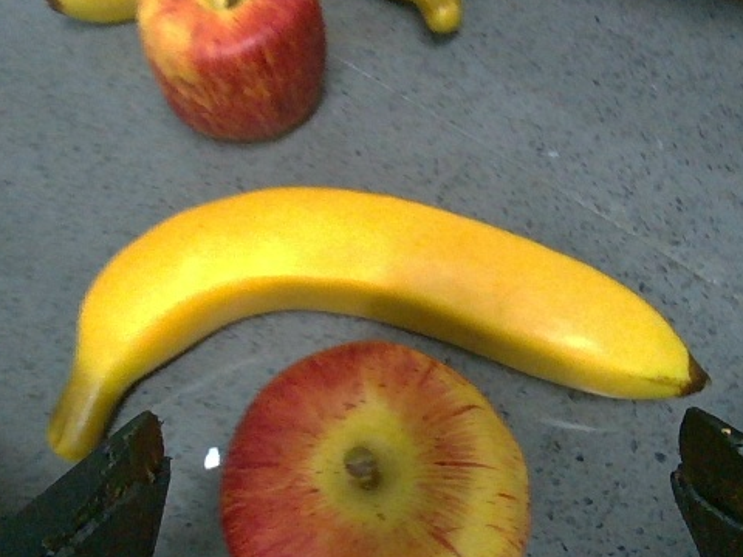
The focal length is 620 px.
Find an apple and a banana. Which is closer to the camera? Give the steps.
Apple: at (375, 497), depth ≈ 12.6 cm
Banana: at (431, 271), depth ≈ 18.1 cm
Depths: 12.6 < 18.1
Answer: apple
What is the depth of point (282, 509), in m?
0.124
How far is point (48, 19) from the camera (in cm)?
31.5
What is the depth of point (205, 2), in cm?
21.3
